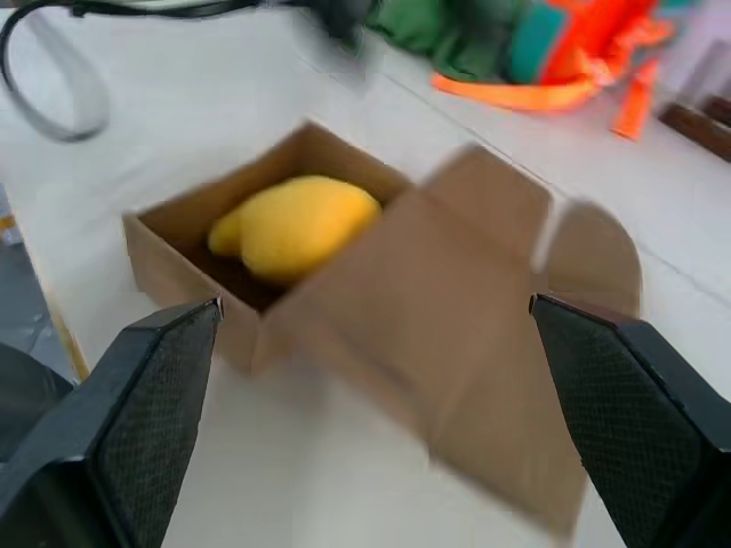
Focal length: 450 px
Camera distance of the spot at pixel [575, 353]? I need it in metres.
0.08 metres
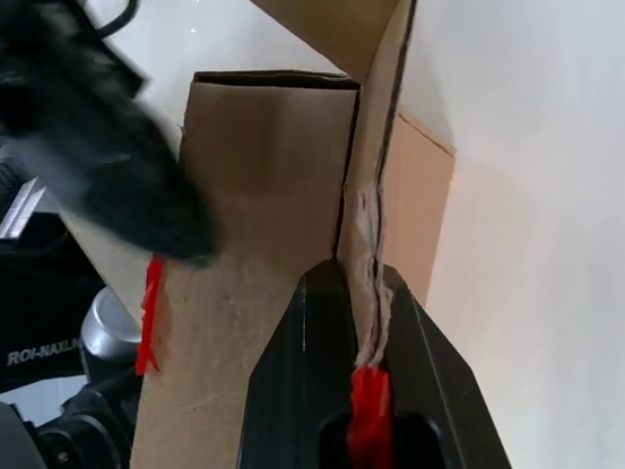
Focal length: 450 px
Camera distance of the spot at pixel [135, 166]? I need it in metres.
0.11 metres
